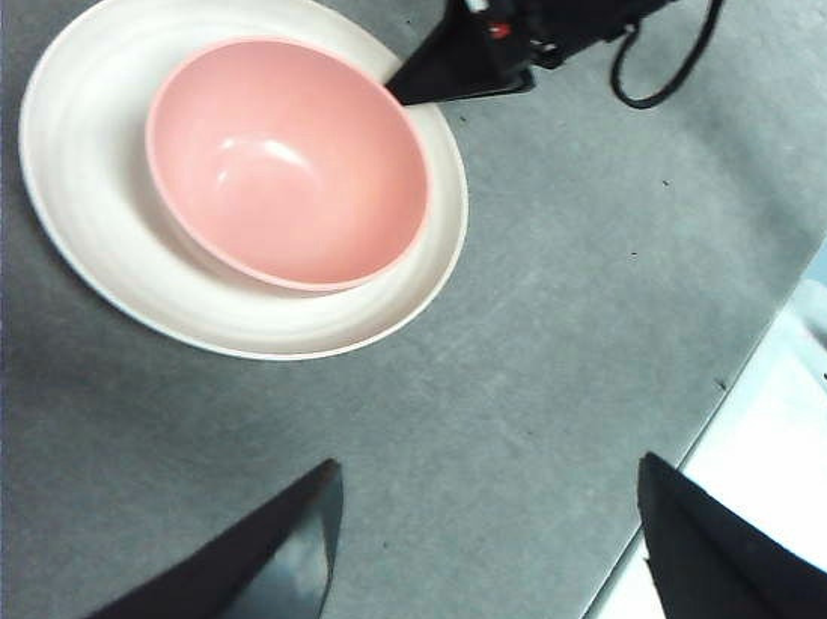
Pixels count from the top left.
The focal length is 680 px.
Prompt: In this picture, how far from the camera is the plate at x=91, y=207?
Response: approx. 319 mm

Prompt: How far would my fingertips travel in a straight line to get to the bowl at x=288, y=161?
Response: approx. 300 mm

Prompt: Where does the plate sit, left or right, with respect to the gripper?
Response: left

